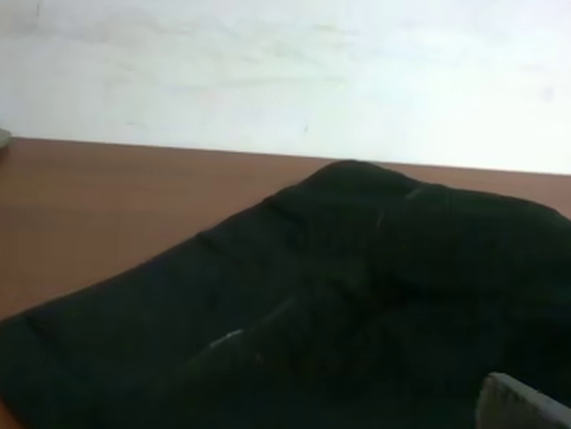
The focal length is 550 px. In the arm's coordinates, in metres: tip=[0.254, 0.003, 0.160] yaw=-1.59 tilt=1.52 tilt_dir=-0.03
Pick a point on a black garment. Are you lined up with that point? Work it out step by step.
Black garment: pixel (249, 380)
Going straight down, the gripper lands: below the picture
Offset right in the picture ≈ 0.038 m
Offset up in the picture ≈ 0.172 m
Picture right, in the arm's axes = (cos(yaw), sin(yaw)) = (cos(-1.59), sin(-1.59)) = (-0.019, -1.000)
Picture up, in the arm's axes = (-sin(yaw), cos(yaw)) = (1.000, -0.019)
Move = offset right · picture right + offset up · picture up = 0.038 · (-0.019, -1.000) + 0.172 · (1.000, -0.019) = (0.171, -0.041) m
Target = tip + move = (0.254, 0.003) + (0.171, -0.041) = (0.425, -0.038) m
Length of the move = √(0.171² + (-0.041)²) = 0.176 m
Lined up (within 0.02 m)? 0.176 ≥ 0.02, so no
